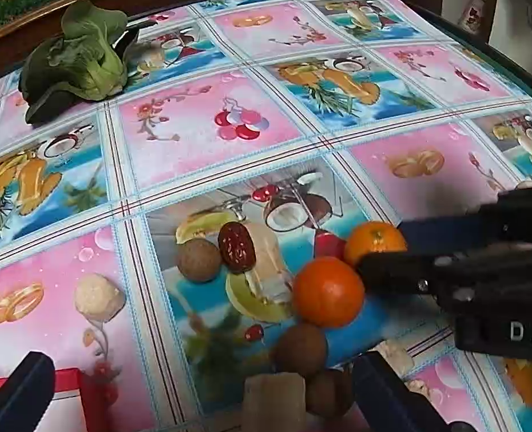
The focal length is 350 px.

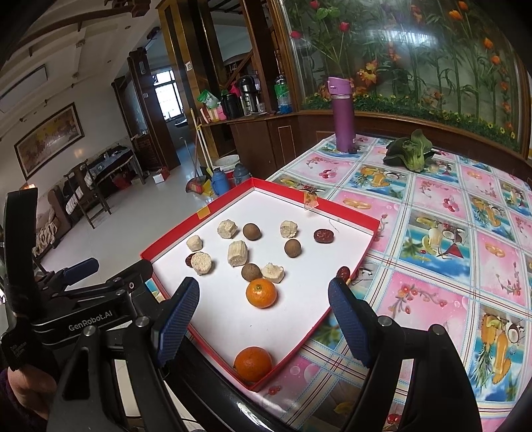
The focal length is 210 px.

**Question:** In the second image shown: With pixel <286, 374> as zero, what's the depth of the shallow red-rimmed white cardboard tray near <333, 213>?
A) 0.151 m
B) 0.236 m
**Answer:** A

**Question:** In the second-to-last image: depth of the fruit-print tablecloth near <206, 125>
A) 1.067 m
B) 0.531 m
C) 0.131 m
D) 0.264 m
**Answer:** D

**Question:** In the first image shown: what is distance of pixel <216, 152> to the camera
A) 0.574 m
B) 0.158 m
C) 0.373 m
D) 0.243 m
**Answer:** D

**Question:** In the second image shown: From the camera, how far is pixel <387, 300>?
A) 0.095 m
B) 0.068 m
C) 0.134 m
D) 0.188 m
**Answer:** D

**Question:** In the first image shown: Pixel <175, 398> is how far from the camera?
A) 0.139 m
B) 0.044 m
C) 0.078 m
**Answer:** A

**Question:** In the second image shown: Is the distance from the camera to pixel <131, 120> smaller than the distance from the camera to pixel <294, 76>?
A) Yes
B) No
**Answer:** B

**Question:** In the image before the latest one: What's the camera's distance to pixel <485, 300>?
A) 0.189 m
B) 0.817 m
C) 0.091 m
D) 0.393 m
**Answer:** C

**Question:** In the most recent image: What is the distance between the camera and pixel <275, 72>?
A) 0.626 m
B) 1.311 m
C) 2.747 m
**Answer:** B

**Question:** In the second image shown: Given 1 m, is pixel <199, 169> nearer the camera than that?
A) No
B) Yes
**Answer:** A

